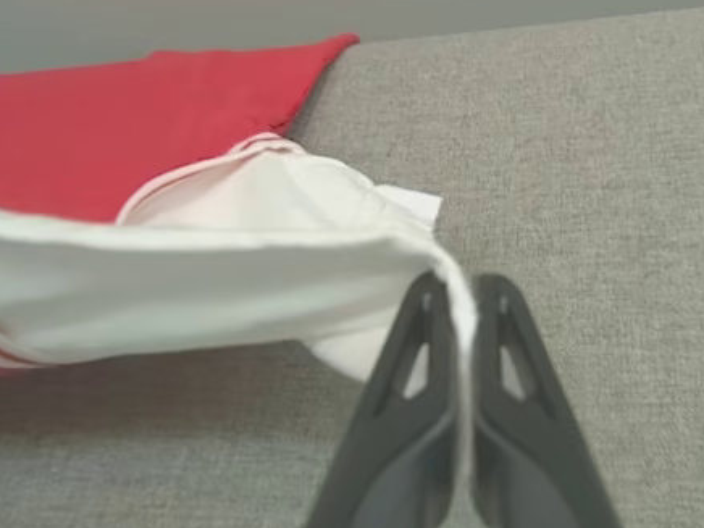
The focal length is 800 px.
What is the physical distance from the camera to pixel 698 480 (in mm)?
179

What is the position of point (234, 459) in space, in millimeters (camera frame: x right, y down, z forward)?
(-30, 51, 213)

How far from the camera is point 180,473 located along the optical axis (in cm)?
21.6

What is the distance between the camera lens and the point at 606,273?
0.711 ft

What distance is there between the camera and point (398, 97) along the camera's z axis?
0.288 m

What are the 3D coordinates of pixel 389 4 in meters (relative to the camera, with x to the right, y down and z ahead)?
(0.026, -0.177, 0.531)

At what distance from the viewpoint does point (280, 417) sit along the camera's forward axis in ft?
0.712

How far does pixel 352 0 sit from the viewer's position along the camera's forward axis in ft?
1.757

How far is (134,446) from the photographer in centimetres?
22.4

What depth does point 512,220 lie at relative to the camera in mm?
236

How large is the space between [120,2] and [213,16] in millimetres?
69

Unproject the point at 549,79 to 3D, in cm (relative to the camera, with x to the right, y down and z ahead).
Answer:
(7.1, -6.6, 27.5)

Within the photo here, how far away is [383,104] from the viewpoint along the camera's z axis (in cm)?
28.8
